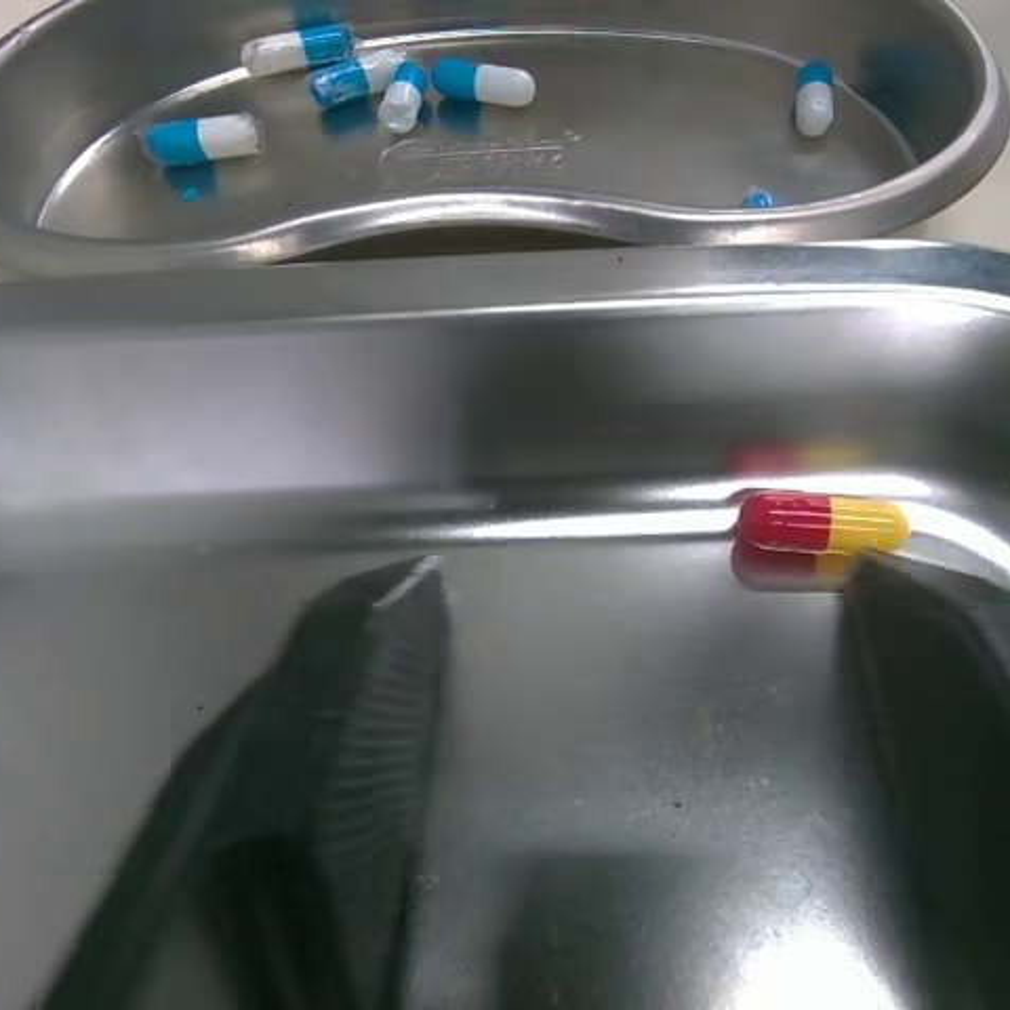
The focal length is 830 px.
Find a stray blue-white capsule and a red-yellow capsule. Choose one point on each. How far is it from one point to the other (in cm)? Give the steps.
Stray blue-white capsule: pixel (367, 74), depth ≈ 17.8 cm
Red-yellow capsule: pixel (777, 520), depth ≈ 10.6 cm
Difference in the image plane ≈ 12.0 cm
Depth difference = 17.8 - 10.6 = 7.2 cm
Distance = √(difference in the image plane² + depth difference²) = √(12.0² + 7.2²) = 14.0 cm
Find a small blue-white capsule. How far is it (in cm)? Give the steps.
Pixel: (459, 78)
Edges: (433, 74), (535, 92)
Size in pixels = √((535 - 433)² + (92 - 74)²) = 104 px
True size ≈ 2.2 cm
Depth = focal length · true size / size in pixels = 830 · 2.2 / 104 = 17.6 cm
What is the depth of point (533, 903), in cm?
8.5
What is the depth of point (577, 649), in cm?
10.2
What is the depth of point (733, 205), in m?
0.15
